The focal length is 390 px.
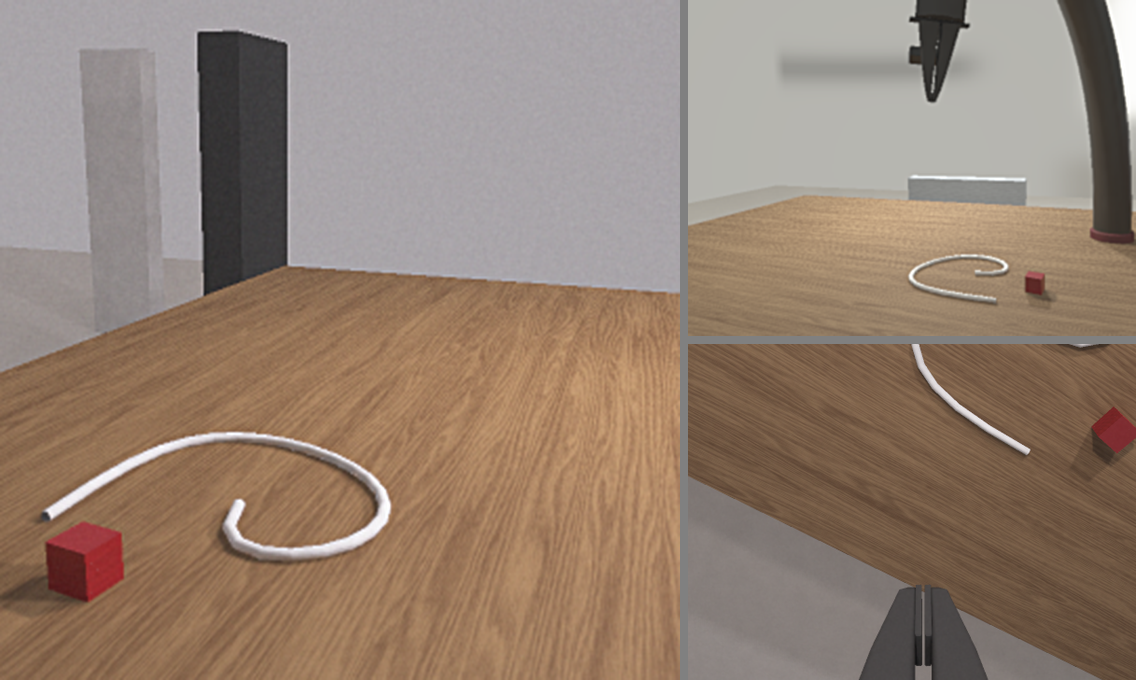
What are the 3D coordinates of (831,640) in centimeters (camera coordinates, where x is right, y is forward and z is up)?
(-32.9, 162.4, -53.0)

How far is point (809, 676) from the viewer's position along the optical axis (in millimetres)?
1790

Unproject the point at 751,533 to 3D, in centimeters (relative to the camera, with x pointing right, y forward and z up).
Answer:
(-55.3, 135.8, -7.2)

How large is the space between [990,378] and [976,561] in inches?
8.61

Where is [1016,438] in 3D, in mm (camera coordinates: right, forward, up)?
(104, 386, 73)

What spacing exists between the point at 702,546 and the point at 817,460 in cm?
120.0

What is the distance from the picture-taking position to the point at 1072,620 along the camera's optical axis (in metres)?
0.512

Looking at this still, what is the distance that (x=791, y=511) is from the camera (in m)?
0.472

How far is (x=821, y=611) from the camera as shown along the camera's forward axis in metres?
1.534

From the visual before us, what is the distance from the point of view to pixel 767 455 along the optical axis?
0.434m

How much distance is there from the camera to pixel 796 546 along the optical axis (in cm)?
136.4

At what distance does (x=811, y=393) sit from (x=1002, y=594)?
330mm

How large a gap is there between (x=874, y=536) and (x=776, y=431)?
0.534ft

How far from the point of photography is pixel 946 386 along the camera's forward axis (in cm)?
36.8

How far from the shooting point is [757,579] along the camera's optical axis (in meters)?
1.481

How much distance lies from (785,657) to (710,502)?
799 mm

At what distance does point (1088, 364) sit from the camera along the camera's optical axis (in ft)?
1.118
